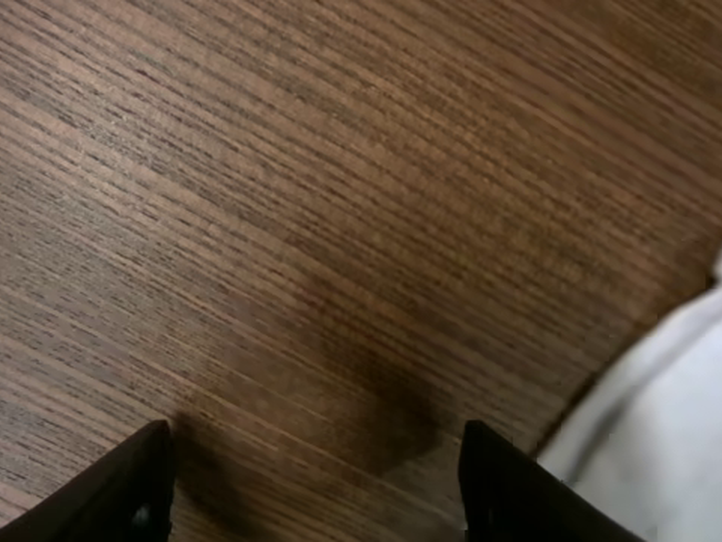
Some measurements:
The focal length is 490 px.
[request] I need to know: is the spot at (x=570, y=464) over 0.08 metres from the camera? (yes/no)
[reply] Yes
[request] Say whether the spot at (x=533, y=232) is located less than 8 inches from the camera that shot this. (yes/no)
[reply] Yes
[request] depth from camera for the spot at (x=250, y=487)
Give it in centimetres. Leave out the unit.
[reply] 10.0
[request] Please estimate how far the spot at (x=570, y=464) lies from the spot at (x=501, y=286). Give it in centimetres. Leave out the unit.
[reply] 4.2
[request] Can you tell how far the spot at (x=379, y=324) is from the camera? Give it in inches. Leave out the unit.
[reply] 4.1
